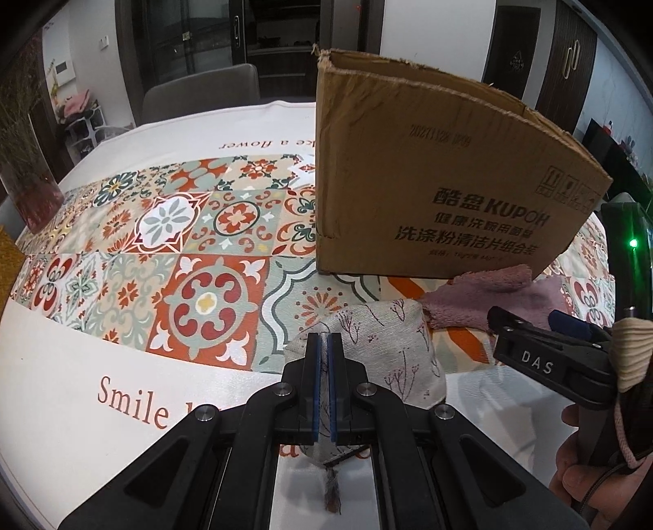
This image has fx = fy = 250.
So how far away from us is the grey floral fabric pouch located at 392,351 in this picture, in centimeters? 13.3 centimeters
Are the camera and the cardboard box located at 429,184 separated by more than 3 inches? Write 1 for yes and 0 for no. 1
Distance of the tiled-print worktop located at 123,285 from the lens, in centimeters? 19.2 centimeters
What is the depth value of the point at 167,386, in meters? 0.145 meters
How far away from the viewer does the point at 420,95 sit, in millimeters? 82 millimeters
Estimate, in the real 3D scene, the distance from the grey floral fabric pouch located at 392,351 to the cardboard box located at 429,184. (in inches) 3.8 inches
